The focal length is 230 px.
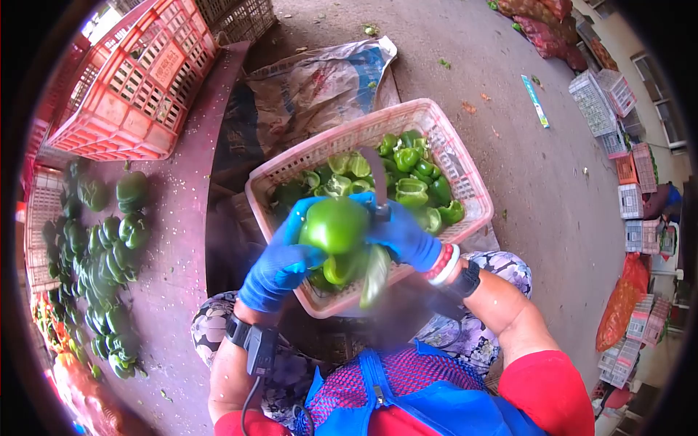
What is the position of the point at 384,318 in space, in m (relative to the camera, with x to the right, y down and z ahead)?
(0.101, 0.303, 0.752)

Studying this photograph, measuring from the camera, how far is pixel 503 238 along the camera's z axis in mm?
815

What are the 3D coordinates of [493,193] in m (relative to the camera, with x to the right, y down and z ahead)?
(0.580, -0.166, 0.813)

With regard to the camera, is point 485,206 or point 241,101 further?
point 241,101

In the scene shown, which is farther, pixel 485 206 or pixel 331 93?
pixel 331 93

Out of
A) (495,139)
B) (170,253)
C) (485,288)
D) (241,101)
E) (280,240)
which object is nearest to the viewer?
(280,240)

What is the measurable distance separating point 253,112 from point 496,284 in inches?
34.60

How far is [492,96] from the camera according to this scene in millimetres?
829

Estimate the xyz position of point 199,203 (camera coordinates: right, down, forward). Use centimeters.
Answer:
(-30.6, -5.7, 35.6)

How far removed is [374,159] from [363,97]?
25.02 inches

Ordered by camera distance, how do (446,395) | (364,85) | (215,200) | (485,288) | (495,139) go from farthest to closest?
(495,139)
(364,85)
(215,200)
(485,288)
(446,395)

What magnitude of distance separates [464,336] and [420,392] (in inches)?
7.78

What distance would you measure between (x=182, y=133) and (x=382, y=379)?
59.5 cm

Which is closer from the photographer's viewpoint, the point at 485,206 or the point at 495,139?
the point at 485,206

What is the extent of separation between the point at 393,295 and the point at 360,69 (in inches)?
35.24

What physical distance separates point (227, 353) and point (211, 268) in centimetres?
50.6

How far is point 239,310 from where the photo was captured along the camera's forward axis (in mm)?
250

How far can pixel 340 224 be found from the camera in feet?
0.749

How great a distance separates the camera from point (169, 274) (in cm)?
34.7

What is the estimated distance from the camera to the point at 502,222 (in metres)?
0.812

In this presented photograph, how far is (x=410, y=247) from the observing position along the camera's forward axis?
11.58 inches

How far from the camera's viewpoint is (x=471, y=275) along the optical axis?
0.290 metres

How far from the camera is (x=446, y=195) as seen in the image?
0.601 m
